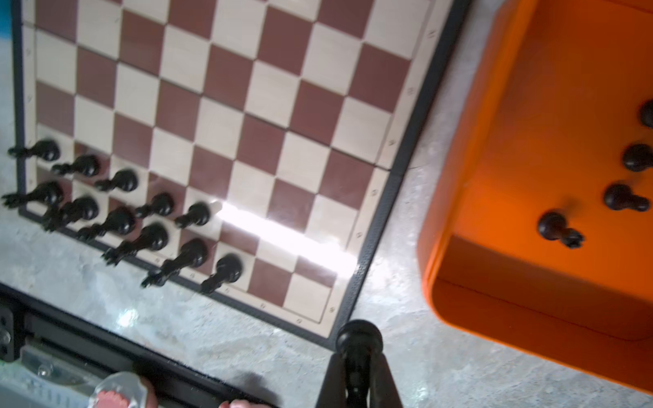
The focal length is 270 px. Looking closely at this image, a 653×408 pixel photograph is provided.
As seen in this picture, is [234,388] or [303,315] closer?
[303,315]

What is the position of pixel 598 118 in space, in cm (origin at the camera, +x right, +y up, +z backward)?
(16.6, 4.9, -15.1)

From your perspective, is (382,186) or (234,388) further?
(234,388)

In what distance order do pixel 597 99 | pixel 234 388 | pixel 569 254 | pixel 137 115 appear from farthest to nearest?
1. pixel 234 388
2. pixel 137 115
3. pixel 569 254
4. pixel 597 99

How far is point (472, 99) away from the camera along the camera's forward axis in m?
0.151

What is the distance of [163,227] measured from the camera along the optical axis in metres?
0.229

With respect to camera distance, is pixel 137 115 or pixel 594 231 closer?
pixel 594 231

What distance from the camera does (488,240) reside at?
183 millimetres

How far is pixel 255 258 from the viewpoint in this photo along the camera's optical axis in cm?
21.7

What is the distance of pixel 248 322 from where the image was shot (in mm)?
253

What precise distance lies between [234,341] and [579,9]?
13.34 inches

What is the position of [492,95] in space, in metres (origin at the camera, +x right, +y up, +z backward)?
(0.076, 0.046, -0.119)

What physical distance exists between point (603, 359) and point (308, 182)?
8.25 inches

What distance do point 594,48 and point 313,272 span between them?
220 millimetres

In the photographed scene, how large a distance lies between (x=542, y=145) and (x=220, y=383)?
0.331 metres

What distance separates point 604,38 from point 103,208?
0.359 metres

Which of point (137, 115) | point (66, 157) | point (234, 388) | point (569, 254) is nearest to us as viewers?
point (569, 254)

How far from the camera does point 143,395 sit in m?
0.269

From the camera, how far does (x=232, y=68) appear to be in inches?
7.40

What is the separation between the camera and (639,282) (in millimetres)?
164

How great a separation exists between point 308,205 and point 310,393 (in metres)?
0.174

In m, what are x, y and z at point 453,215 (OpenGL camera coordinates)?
(0.065, -0.006, -0.134)

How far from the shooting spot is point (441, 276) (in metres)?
0.197
